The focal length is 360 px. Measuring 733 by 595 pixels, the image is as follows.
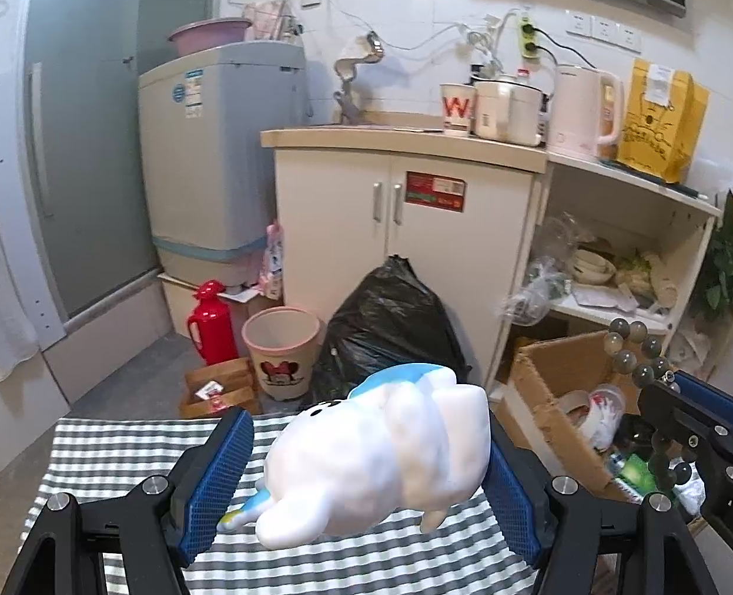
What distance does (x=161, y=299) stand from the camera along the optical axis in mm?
1333

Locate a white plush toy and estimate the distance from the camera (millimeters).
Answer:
(385, 456), 80 millimeters

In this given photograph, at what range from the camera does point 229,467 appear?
8.8cm

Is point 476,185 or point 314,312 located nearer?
point 476,185

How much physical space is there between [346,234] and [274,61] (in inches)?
24.58

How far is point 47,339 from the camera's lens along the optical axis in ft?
2.846

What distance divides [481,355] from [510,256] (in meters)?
0.295

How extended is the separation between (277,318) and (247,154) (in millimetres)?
528

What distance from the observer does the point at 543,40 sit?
80.9cm

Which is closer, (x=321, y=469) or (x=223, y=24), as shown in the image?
(x=321, y=469)

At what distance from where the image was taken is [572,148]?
705mm

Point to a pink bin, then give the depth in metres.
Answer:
[285,351], 0.993 metres

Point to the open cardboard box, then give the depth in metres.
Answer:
[549, 421], 0.298 metres

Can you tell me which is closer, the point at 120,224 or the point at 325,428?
the point at 325,428

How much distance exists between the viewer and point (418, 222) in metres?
0.868

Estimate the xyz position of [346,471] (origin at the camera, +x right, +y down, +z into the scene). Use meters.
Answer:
(-0.004, 0.040, 0.076)

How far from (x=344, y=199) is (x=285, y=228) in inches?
8.86

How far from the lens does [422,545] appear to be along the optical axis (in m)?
0.272

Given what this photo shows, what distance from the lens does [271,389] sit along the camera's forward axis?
1077 mm

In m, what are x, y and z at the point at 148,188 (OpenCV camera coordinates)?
(-0.776, -0.405, 1.092)

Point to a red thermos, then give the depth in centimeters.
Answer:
[208, 328], 102.7 centimeters
